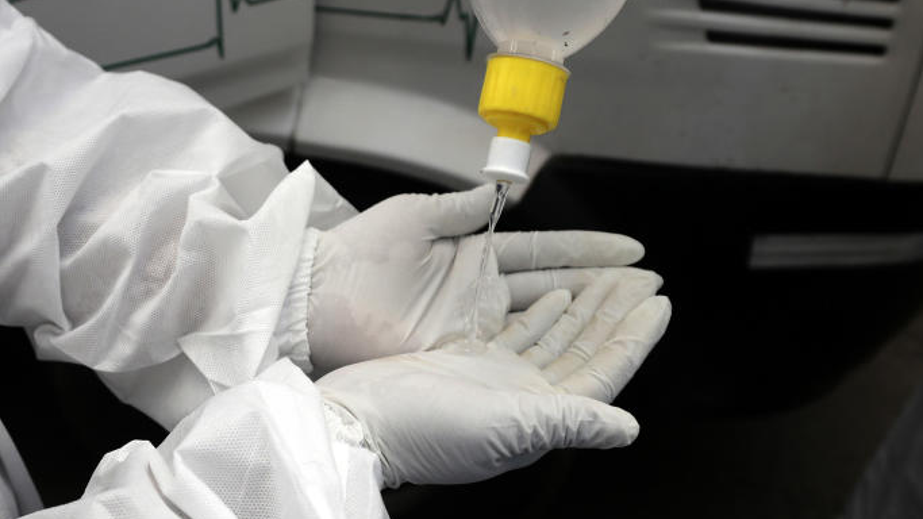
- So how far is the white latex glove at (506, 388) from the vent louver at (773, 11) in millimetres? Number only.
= 367
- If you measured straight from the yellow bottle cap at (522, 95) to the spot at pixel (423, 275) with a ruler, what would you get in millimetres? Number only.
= 157
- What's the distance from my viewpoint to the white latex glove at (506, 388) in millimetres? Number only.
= 757
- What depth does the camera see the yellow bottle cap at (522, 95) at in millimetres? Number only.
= 721
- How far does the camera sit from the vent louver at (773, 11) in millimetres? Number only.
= 995
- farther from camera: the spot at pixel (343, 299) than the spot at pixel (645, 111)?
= no
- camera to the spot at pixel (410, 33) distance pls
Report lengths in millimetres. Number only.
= 1004
